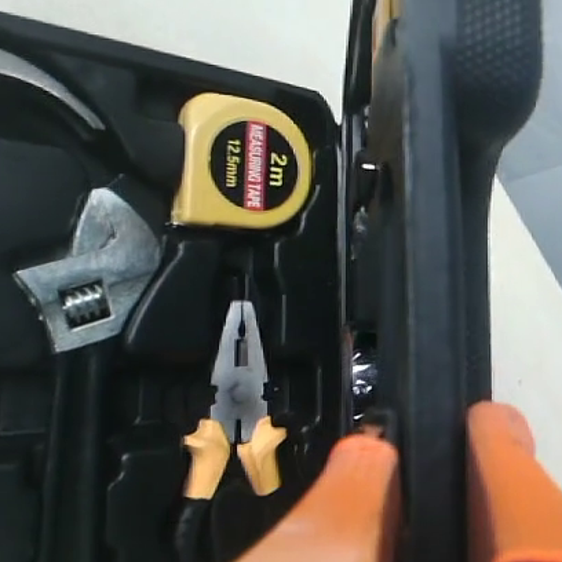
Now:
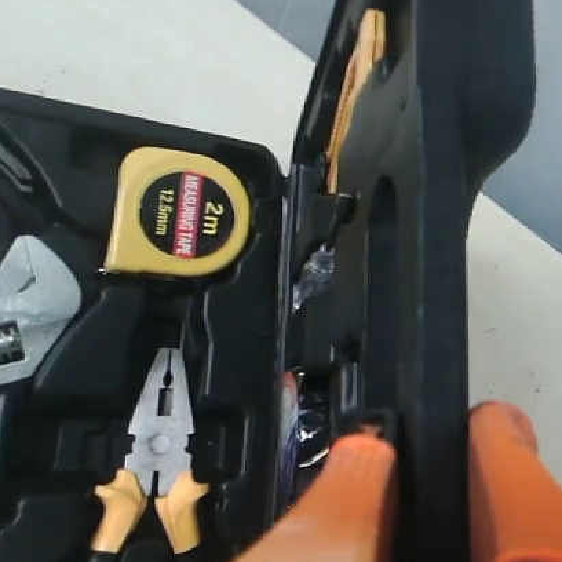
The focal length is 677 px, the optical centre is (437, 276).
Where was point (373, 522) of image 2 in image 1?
on the gripper
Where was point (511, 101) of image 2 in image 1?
moved
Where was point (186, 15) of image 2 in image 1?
hidden
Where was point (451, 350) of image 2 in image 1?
moved
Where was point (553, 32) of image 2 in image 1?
out of view
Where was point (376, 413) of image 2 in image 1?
on the gripper
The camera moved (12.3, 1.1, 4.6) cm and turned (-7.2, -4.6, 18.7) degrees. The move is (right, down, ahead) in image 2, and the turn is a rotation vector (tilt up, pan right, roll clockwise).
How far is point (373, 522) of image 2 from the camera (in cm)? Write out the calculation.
Same point in image 1: it moves with the camera, so can't triangulate
Depth by eye ≈ 8.0 cm
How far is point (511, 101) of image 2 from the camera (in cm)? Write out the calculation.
Same point in image 1: it moved, so can't triangulate
Depth by eye ≈ 12.1 cm
